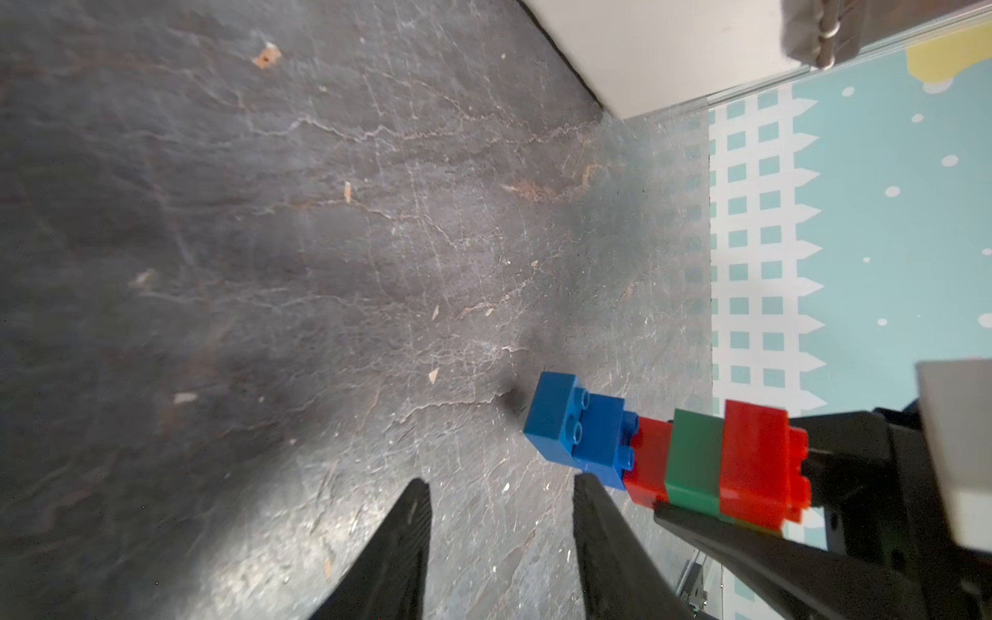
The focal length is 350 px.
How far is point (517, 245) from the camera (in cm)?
19.0
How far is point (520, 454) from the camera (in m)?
0.19
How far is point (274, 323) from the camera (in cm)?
10.0
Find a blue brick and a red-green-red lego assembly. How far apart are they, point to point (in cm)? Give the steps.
Blue brick: at (553, 429), depth: about 16.1 cm
Red-green-red lego assembly: at (714, 466), depth: about 14.2 cm
Offset in the image plane: about 6.4 cm
Depth offset = 16.1 - 14.2 = 1.9 cm
Straight-line distance = sqrt(offset in the image plane^2 + depth offset^2) = sqrt(6.4^2 + 1.9^2) = 6.7 cm
